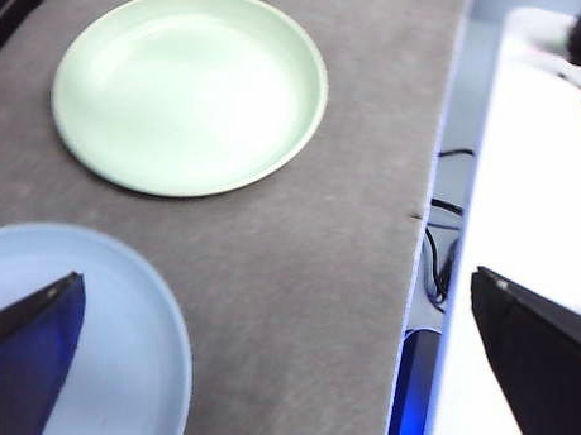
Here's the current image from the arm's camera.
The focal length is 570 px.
Distance from the fingertips to the green plate at pixel (190, 90): 343 mm.
The forward distance from the fingertips along the gripper's pointing direction to the blue plate at pixel (124, 362) is 164 mm.
The horizontal and vertical correction to target the blue plate at pixel (124, 362) is 91 mm to the left and 151 mm down.
